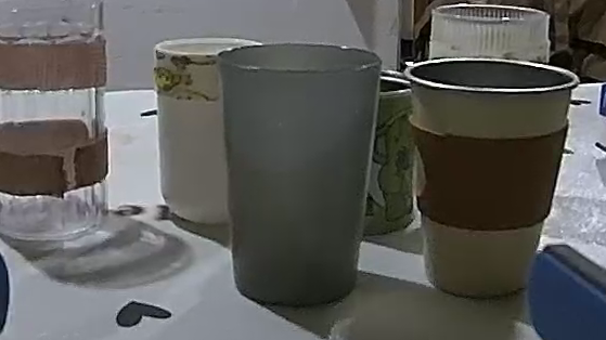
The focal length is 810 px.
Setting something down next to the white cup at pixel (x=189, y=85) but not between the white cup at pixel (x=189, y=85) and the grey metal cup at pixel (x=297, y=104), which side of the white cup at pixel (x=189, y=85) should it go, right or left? left
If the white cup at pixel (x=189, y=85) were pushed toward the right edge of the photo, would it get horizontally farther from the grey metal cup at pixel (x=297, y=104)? no
